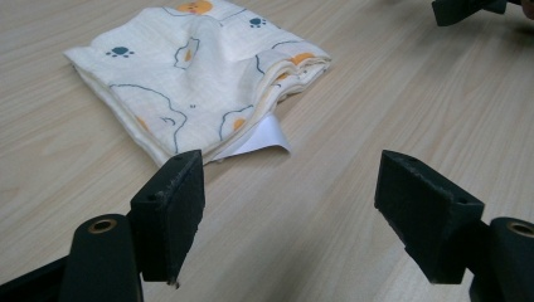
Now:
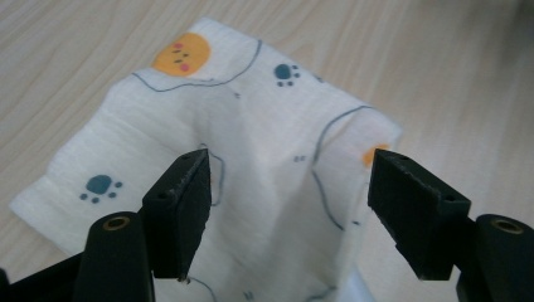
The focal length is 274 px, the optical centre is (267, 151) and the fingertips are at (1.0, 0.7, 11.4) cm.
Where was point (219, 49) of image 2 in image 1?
[218, 8]
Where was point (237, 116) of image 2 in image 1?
[218, 32]
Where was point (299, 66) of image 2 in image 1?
[266, 20]
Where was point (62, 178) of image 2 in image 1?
[99, 44]
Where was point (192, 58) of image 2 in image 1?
[199, 8]
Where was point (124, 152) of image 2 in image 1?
[140, 39]
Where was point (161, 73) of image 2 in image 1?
[178, 11]
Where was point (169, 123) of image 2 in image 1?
[174, 28]
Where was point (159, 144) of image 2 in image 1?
[164, 38]
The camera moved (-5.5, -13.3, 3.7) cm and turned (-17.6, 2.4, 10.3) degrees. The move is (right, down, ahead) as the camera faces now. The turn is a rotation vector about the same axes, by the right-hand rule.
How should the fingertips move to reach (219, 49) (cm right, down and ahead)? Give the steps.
Match in image 1: (218, 8)
Lens distortion: small
Without the rotation = (218, 8) rotated by (17.6, -2.4, -10.3) degrees = (152, -110)
Parallax in y = -110 - 49 = -159 px
Pixels from centre = -110 - 151 = -261 px
Depth = (focal length · move down - pixels from centre · move ahead) / parallax = (274 · (-13.3) - (-261) · 3.7) / (-159) = (-3644.2 - (-965.7)) / (-159) = -2678.5 / (-159) = 16.8 cm
Right of the camera = (x - centre x) · depth / focal length = (219 - 267) · 16.8 / 274 = -2.9 cm
Down from the camera = (y - centre y) · depth / focal length = (49 - 151) · 16.8 / 274 = -6.3 cm
Offset = (right, down, depth) - fingertips = (-2.9, -6.3, 16.8) - (1.0, 0.7, 11.4) = (-3.9, -7.0, 5.4) cm
Between the fingers? no
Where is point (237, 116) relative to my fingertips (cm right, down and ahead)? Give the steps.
Match in image 1: (218, 32)
Lens distortion: small
Without the rotation = (218, 32) rotated by (17.6, -2.4, -10.3) degrees = (161, -74)
Parallax in y = -74 - 116 = -190 px
Pixels from centre = -74 - 151 = -225 px
Depth = (focal length · move down - pixels from centre · move ahead) / parallax = (274 · (-13.3) - (-225) · 3.7) / (-190) = (-3644.2 - (-832.5)) / (-190) = -2811.7 / (-190) = 14.8 cm
Right of the camera = (x - centre x) · depth / focal length = (237 - 267) · 14.8 / 274 = -1.6 cm
Down from the camera = (y - centre y) · depth / focal length = (116 - 151) · 14.8 / 274 = -1.9 cm
Offset = (right, down, depth) - fingertips = (-1.6, -1.9, 14.8) - (1.0, 0.7, 11.4) = (-2.6, -2.6, 3.4) cm
Between the fingers? no
